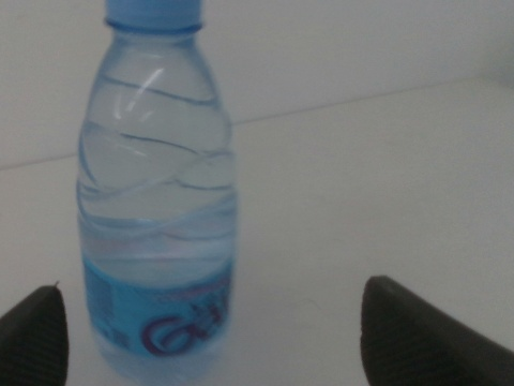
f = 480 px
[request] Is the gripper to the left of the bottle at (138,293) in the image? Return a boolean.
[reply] false
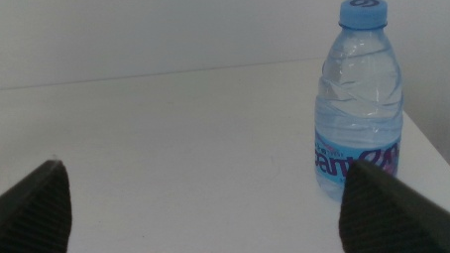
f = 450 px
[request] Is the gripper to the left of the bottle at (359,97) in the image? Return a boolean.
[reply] true
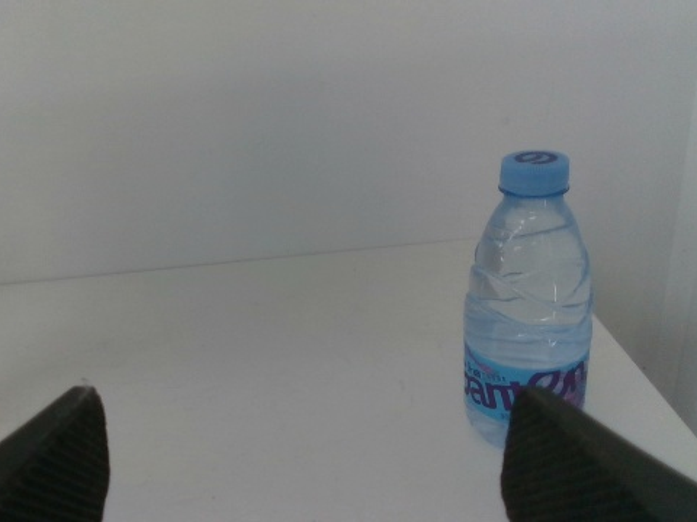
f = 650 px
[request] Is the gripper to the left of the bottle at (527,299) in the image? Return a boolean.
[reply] true
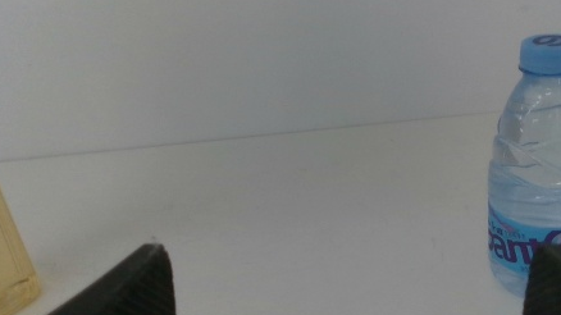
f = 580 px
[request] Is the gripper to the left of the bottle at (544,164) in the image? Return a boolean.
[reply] true
